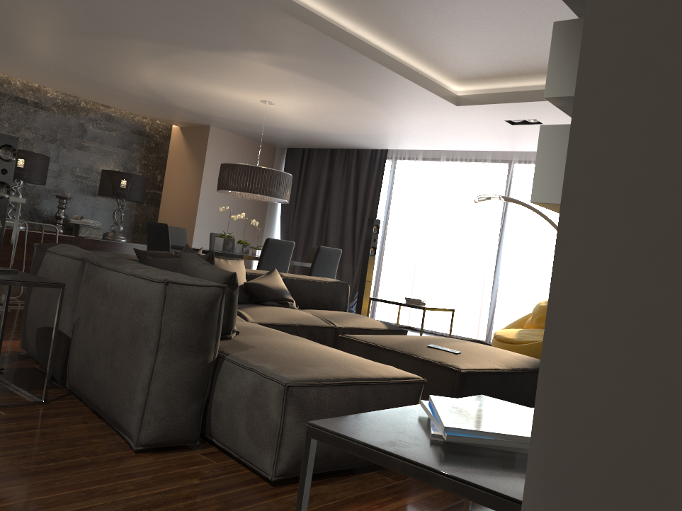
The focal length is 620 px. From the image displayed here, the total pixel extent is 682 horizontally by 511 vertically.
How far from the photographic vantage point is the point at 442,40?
192 inches

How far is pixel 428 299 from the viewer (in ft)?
28.7

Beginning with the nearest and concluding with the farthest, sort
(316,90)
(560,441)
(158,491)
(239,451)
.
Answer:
(560,441) → (158,491) → (239,451) → (316,90)

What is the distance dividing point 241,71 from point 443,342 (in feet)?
11.8

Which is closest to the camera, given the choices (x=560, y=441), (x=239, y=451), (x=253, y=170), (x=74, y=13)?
(x=560, y=441)

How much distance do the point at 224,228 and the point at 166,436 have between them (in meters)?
7.16

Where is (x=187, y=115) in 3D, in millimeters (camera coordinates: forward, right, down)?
(8636, -2055, -1900)

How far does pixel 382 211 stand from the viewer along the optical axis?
9276 mm

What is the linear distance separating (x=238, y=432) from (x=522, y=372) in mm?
1695

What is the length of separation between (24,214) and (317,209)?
3.89 metres

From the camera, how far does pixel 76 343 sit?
3083mm

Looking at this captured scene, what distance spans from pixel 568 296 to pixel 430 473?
444mm

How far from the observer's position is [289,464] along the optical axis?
2309mm

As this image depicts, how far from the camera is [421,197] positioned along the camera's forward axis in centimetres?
895

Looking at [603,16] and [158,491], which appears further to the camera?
[158,491]

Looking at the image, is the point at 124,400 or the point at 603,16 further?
the point at 124,400

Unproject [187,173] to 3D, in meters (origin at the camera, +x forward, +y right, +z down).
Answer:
(9.39, -2.23, -1.20)

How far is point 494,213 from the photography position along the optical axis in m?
8.22

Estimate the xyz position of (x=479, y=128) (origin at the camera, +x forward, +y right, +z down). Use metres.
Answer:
(6.75, 1.53, -1.41)

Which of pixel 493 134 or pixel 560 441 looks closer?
pixel 560 441

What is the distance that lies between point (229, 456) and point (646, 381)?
7.59 ft

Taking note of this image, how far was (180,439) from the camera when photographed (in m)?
2.58

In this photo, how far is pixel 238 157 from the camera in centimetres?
959
